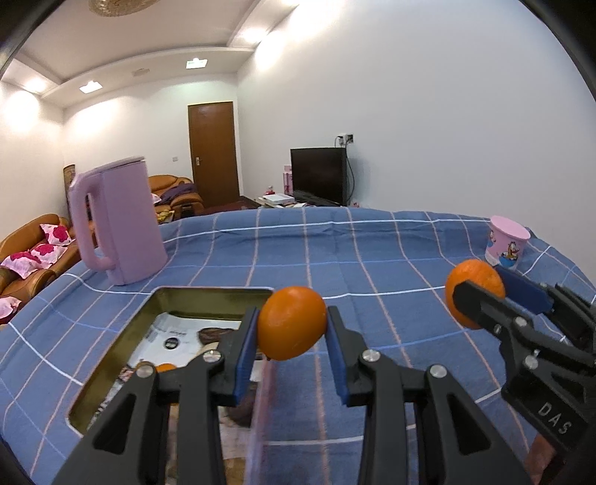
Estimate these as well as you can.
In this image, the depth of the open rectangular tin at pixel (123, 336) is roughly 0.167 meters.
The z-distance from the camera to the lilac kettle at pixel (119, 224) is 0.297 meters.
Measured from the camera, the closer of the spot at pixel (200, 193) and the spot at pixel (154, 211) is the spot at pixel (154, 211).
The estimated depth of the spot at pixel (382, 101) from the camera is 1.158 meters.
Of the spot at pixel (378, 156) and the spot at pixel (406, 372), the one with the larger depth is the spot at pixel (378, 156).
The direct distance between the spot at pixel (154, 211) and the spot at pixel (334, 123) works out to 1.740 meters.
The open rectangular tin at pixel (123, 336) and the lilac kettle at pixel (119, 224) sit about 0.221 meters from each other.
